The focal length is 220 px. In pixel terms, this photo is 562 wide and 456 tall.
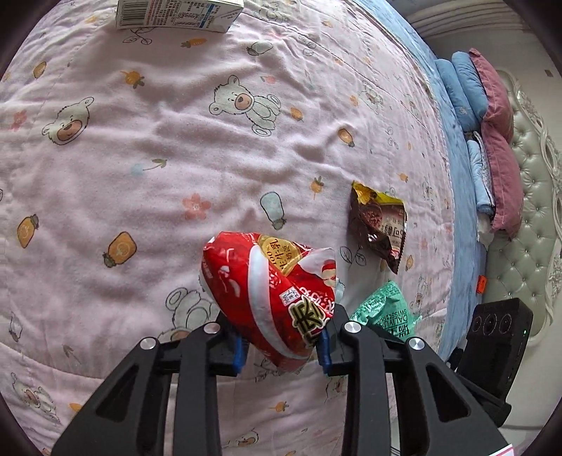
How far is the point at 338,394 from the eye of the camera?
19.5 cm

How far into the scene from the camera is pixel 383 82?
0.861 feet

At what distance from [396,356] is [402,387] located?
0.01 m

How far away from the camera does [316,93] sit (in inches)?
7.24

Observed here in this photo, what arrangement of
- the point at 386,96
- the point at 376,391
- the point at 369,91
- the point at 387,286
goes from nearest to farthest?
the point at 376,391 → the point at 387,286 → the point at 369,91 → the point at 386,96

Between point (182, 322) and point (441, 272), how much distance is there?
0.43m

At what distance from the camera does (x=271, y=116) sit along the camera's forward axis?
0.507 feet

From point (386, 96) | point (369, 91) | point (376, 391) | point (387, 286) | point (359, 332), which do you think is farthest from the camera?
point (386, 96)

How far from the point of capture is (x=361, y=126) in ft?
0.72

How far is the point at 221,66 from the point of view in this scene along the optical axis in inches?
5.12

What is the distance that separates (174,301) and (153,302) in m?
0.01

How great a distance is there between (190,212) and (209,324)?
0.07m

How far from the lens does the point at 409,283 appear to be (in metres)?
0.26

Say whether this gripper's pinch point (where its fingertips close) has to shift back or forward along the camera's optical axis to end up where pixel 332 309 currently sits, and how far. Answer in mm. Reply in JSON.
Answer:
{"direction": "back", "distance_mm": 45}

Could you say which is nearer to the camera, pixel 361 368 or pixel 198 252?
pixel 361 368

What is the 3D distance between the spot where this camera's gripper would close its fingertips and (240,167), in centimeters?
8.6

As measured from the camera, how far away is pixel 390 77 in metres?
0.28

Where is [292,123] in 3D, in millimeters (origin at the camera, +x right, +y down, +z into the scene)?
(9, -95, 166)

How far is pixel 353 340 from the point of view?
0.07 metres

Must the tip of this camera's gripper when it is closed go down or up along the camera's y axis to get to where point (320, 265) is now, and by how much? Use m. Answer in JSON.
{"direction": "up", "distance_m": 0.022}

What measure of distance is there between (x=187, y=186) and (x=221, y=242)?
63mm

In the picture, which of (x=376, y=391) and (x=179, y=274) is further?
(x=179, y=274)

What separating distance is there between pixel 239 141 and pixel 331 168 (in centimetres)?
8.9

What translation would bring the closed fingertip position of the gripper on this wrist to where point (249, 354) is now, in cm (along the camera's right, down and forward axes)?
(-2.3, 5.3, 0.9)

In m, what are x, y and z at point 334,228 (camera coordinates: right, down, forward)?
(0.046, -0.005, 0.185)

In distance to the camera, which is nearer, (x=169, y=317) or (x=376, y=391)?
(x=376, y=391)

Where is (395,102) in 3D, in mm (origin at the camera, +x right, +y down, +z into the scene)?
(189, -220, 274)
